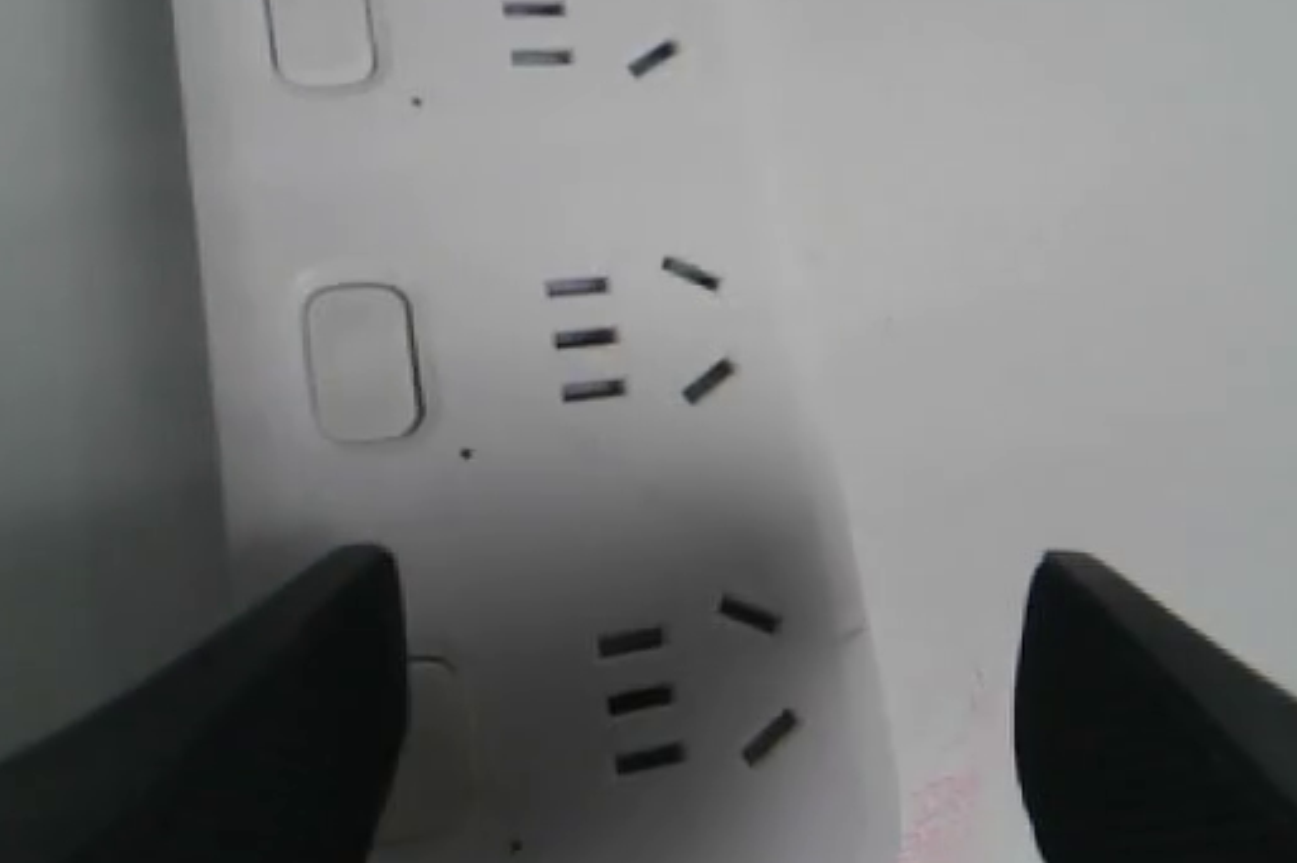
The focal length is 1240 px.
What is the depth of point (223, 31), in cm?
14.1
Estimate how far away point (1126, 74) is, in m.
0.22
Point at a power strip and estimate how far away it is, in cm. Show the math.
Position in the image: (490, 268)
Edges: (223, 443), (779, 332)
Apparent size = √((779 − 223)² + (443 − 332)²) = 567 px
Physical size ≈ 6.5 cm
Distance = focal length × physical size ÷ apparent size = 1240 × 6.5 ÷ 567 = 14.2 cm
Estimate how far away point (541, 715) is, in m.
0.13
